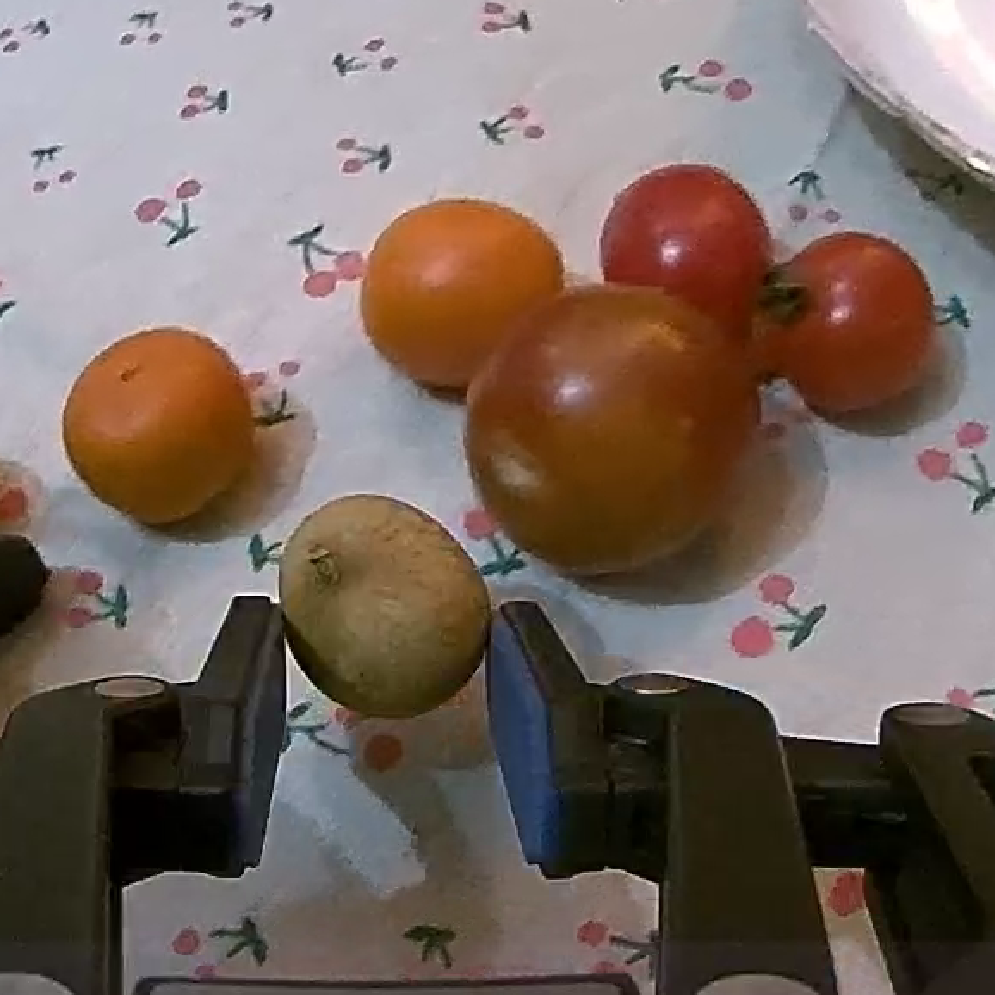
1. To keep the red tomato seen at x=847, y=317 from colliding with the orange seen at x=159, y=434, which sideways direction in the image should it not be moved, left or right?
Left.
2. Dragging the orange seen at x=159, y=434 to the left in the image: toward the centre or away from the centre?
Away from the centre.
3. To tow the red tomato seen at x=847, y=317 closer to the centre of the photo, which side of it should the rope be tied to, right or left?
Left.
